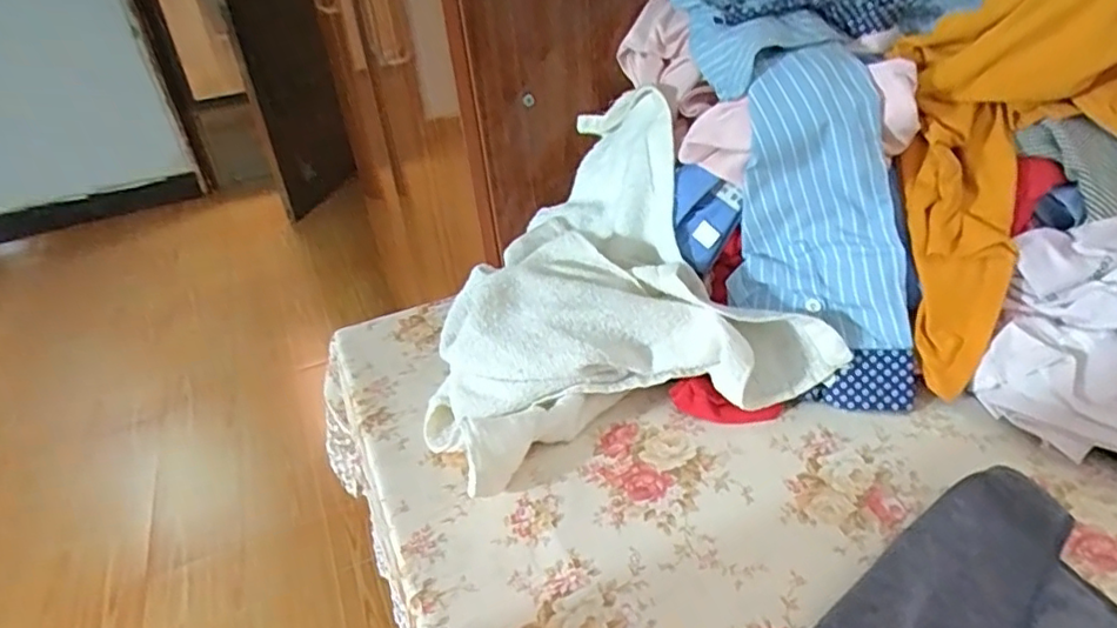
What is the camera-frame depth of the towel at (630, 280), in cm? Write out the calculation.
Opposite edges: (654, 87), (474, 496)
Physical size parallel to the image plane ≈ 37.1 cm
Size in pixels = √((654 - 474)² + (496 - 87)²) = 447 px
Focal length ≈ 680 px
Depth = focal length · physical size / size in pixels = 680 · 37.1 / 447 = 56.4 cm
